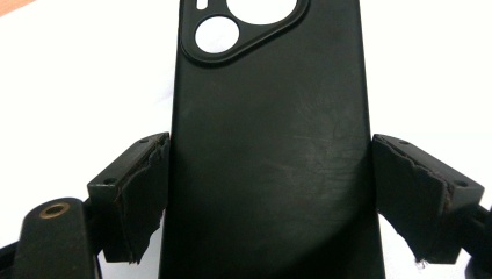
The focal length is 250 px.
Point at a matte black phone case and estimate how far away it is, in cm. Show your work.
Location: (272, 215)
Endpoints: (172, 138), (369, 138)
Apparent size = 369 - 172 = 197 px
Physical size ≈ 6.7 cm
Distance = focal length · physical size / apparent size = 250 · 6.7 / 197 = 8.5 cm
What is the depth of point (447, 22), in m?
0.20
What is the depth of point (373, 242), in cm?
8.1
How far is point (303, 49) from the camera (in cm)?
9.2
